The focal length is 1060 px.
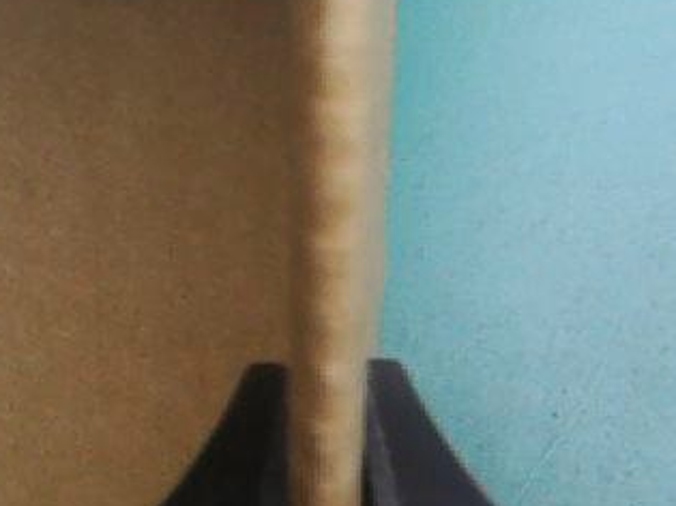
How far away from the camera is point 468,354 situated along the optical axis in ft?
1.340

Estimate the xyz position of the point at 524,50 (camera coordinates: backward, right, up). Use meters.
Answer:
(-0.452, 0.080, 0.087)

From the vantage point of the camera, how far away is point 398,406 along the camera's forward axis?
110 millimetres

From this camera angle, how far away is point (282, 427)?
10.2cm

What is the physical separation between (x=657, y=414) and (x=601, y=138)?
11.3cm

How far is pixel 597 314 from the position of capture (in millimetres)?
407

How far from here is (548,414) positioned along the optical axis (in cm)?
39.7

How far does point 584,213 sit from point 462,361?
0.077 metres

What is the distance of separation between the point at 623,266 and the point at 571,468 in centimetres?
7.9

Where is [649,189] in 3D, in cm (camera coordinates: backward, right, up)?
(-42.2, 12.3, 2.5)

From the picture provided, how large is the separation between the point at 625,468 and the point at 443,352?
76 mm

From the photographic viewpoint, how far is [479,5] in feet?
1.517

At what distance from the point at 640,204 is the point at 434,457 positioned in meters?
0.341

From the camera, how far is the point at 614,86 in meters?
0.440

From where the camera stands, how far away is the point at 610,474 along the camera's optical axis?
38.7cm

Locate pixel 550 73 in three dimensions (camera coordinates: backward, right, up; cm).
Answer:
(-44.6, 9.0, 7.6)

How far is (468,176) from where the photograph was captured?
435 mm
